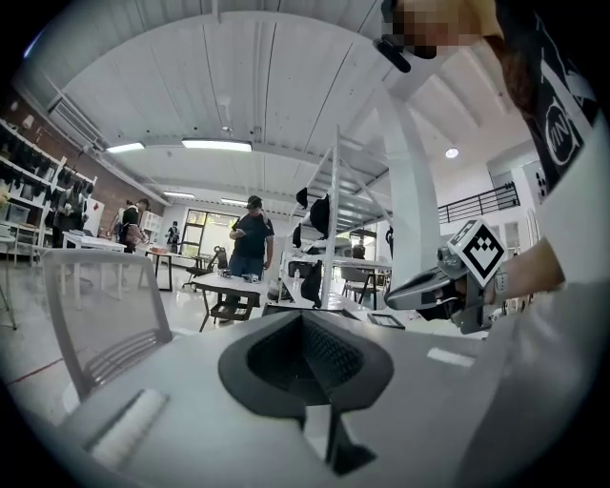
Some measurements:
Question: What's the as-the-crow-flies distance from the spot at column 195, row 214 to the spot at column 411, row 241? In meters, please.
Answer: 5.8 m

Question: What's the as-the-crow-flies distance from the spot at column 371, row 194 to the spot at column 397, row 123? In meters, please.
Answer: 0.7 m

Question: What's the as-the-crow-flies distance from the spot at column 271, row 213 to the spot at column 231, row 307? In meters, please.
Answer: 4.2 m

Question: What's the depth of the spot at column 231, row 307 in this frame? In meters, please.
Answer: 1.6 m

Question: Which is nearest the camera out of the spot at column 195, row 214 and the spot at column 397, row 123?
Answer: The spot at column 397, row 123

Question: Does the camera see the spot at column 371, row 194 from a shorter distance than the spot at column 256, row 191?
Answer: Yes

Question: How far away from the viewer does the spot at column 411, row 241 sit? In meters, please.
Answer: 0.7 m

Question: the depth at the spot at column 271, row 213? In meters, please.
Answer: 5.4 m

